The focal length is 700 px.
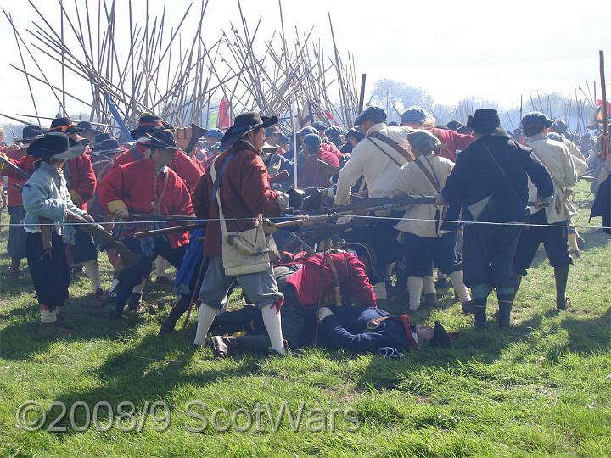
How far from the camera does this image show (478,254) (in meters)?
6.28

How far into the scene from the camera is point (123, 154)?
22.5 ft

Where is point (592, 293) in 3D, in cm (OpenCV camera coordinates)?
(307, 69, 750)

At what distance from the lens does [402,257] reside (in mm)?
7742

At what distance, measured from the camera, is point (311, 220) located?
601 centimetres

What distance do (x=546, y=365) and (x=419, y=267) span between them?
2.15 metres

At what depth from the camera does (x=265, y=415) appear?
430 cm

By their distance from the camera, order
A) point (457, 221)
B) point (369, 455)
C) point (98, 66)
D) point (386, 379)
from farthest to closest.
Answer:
point (98, 66) → point (457, 221) → point (386, 379) → point (369, 455)

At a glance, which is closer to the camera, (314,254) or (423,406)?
(423,406)

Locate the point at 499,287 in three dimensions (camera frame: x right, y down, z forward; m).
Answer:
(1.72, 0.52, 6.23)

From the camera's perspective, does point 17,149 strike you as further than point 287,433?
Yes

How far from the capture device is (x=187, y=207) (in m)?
6.87

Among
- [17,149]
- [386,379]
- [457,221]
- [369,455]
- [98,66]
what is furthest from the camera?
[98,66]

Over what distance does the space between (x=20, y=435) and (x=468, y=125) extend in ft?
14.4

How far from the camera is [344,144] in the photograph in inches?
488

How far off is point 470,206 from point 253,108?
394 inches

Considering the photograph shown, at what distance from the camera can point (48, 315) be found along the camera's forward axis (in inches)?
245

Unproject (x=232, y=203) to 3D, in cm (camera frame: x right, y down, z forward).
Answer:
(-55, -20, 534)

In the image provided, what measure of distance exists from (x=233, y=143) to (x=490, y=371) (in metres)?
2.52

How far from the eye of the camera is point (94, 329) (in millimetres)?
6336

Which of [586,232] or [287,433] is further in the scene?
[586,232]

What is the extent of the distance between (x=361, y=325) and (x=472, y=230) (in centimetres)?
145

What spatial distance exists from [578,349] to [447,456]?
2263mm
